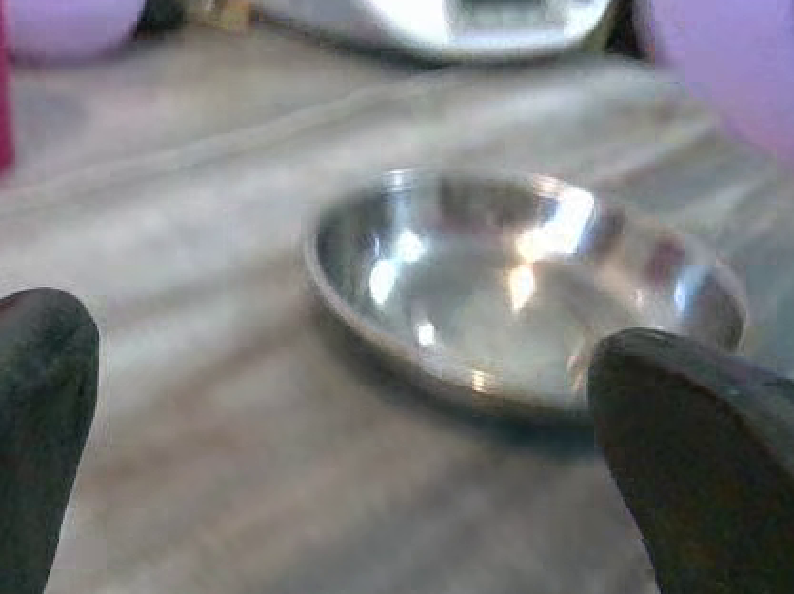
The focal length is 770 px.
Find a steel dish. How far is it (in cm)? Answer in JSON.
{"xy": [518, 286], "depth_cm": 30.2}
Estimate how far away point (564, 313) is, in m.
0.29
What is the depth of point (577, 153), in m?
0.45
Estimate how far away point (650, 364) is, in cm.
8.8
